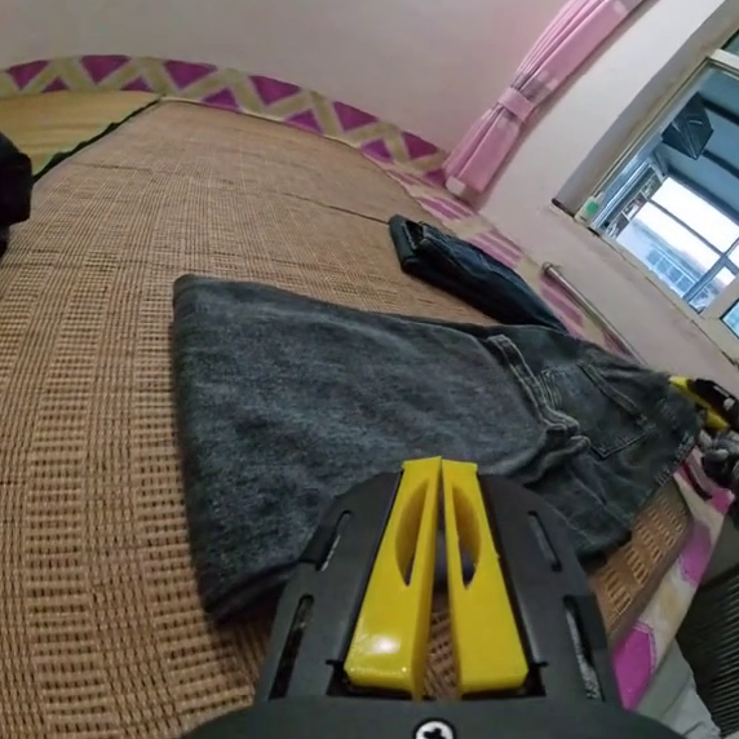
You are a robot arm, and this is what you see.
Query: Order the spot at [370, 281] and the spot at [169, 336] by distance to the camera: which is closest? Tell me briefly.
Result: The spot at [169, 336], it seems.
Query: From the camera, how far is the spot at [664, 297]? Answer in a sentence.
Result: That's 103.6 cm.
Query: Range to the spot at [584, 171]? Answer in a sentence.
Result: The camera is 132.7 cm from the spot at [584, 171].
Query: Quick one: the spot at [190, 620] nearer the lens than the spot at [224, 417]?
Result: yes
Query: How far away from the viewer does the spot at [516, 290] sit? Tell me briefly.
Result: Approximately 61.9 cm.
